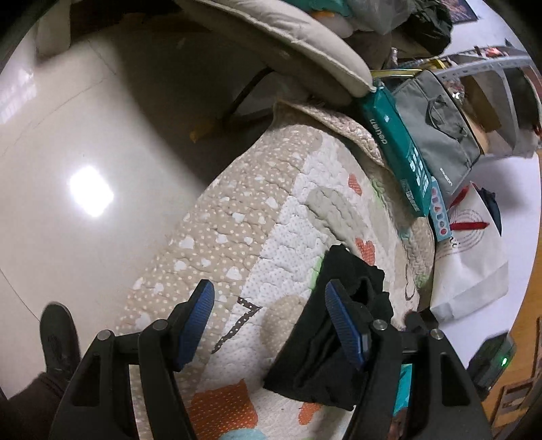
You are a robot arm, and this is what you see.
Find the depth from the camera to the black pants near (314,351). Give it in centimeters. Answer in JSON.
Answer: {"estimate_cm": 17.5}
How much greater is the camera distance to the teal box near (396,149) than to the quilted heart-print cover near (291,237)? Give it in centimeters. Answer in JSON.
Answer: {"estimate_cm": 12.7}
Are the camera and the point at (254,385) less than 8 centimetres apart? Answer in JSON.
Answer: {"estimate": false}
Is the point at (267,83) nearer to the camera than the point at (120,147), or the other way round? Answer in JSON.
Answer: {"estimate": "point at (120,147)"}
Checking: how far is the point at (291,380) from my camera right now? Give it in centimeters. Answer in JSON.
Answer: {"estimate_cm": 16.4}
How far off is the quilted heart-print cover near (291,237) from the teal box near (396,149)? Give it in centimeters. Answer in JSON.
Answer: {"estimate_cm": 32.6}
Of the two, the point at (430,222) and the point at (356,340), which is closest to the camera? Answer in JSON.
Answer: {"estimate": "point at (356,340)"}
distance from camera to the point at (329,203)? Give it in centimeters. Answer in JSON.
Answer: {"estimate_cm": 28.3}
